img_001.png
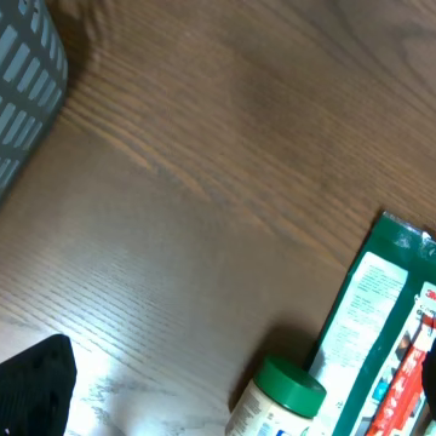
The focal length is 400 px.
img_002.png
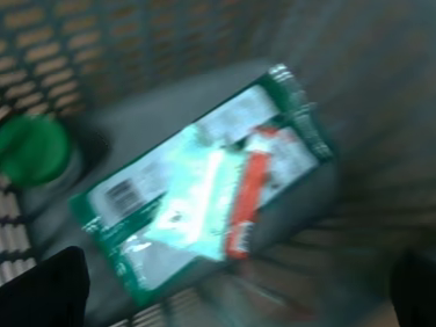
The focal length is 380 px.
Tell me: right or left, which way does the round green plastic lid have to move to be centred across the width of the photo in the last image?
right
